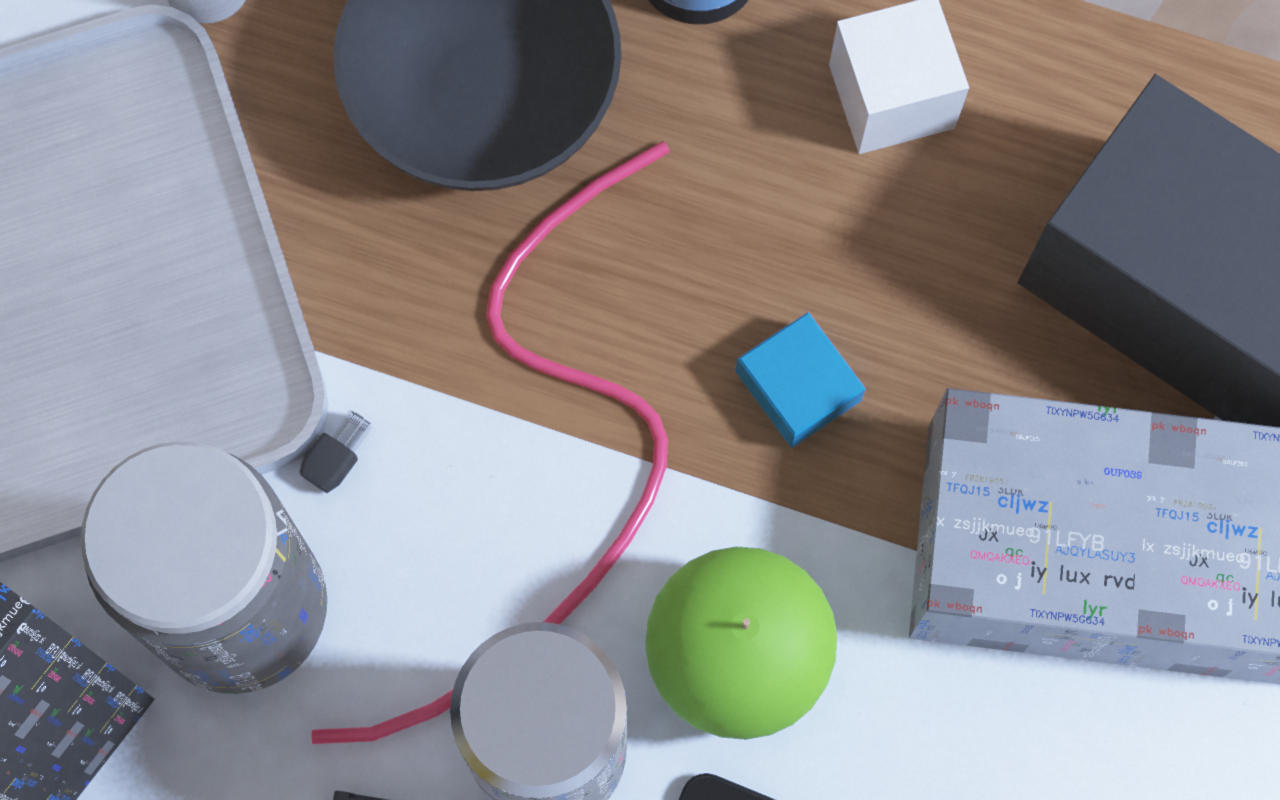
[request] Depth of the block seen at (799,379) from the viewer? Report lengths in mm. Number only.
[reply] 998
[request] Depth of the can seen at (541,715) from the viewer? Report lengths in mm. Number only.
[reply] 857
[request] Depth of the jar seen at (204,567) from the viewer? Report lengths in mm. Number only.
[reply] 848
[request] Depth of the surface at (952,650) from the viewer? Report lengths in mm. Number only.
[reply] 988
